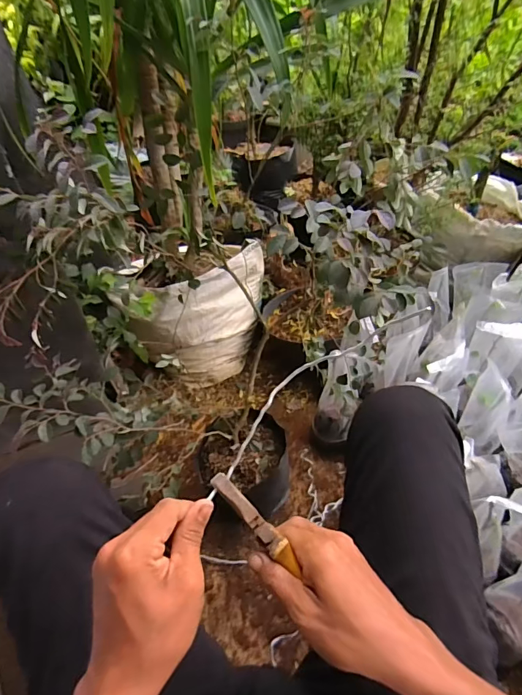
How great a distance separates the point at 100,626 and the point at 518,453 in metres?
0.751

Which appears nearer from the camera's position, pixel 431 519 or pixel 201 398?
pixel 431 519

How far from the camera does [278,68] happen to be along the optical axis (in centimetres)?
51.0

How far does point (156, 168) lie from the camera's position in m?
0.861

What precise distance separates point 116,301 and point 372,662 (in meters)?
0.813

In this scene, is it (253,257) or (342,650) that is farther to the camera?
(253,257)

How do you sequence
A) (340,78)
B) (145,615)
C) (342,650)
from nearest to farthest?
1. (145,615)
2. (342,650)
3. (340,78)

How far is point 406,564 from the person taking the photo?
0.395m

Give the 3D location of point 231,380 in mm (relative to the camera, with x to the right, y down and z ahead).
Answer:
(-75, 83, 1058)

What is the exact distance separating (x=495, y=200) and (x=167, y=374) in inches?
46.07

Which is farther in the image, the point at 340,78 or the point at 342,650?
the point at 340,78

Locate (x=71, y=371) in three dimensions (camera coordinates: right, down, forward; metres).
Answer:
(-0.279, 0.035, 0.616)

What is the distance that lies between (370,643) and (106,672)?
0.557ft

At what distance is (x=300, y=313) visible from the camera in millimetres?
1086

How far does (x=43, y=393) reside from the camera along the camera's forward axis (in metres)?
0.570

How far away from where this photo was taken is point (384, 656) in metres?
0.280

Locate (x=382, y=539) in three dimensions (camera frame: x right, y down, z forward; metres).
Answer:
(0.119, 0.189, 0.413)

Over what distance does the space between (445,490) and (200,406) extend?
0.702 meters

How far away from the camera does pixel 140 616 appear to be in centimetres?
25.6

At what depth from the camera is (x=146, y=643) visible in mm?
252

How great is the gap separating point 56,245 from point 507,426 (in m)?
0.780

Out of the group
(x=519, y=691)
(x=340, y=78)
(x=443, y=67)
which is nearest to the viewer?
(x=519, y=691)

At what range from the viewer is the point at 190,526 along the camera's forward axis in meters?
0.301
